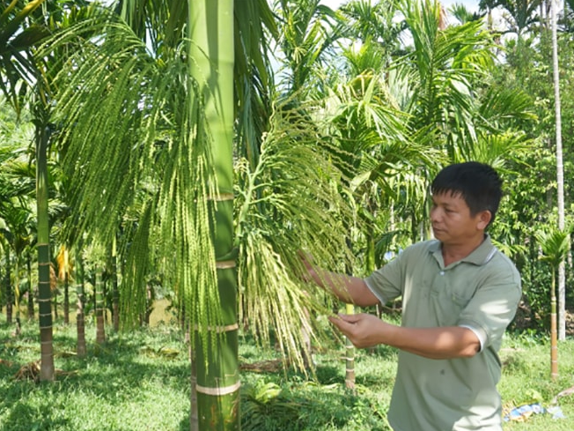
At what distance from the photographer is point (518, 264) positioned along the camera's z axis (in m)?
13.5

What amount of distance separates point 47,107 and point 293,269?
4.21 metres

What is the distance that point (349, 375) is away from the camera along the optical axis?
615 centimetres

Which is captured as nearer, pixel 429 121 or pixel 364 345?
pixel 364 345

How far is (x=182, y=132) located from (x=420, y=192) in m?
4.89

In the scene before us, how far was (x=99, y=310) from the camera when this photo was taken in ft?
31.9

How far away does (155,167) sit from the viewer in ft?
4.21

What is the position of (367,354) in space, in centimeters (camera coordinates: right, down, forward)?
(154, 266, 978)

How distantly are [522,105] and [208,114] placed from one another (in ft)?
16.3

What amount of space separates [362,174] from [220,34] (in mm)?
3642

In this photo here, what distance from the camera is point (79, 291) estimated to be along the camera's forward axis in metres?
7.61

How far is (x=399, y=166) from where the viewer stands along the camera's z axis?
20.3 ft

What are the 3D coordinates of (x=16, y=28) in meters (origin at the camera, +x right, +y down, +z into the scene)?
(-1.93, -1.34, 3.74)

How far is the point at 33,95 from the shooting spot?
5.58 meters

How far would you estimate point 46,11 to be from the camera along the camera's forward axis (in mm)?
3849

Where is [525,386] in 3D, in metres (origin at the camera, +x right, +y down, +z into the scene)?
(3.41, 2.45, 7.26)

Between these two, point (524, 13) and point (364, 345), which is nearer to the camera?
point (364, 345)

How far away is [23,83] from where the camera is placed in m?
4.65

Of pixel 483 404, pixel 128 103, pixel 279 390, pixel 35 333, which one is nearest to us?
pixel 128 103

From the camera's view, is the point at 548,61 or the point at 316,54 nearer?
the point at 316,54

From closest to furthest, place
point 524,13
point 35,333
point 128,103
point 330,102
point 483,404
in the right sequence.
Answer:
point 128,103, point 483,404, point 330,102, point 35,333, point 524,13

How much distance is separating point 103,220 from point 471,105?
4.75 meters

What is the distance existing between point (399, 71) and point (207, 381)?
543 centimetres
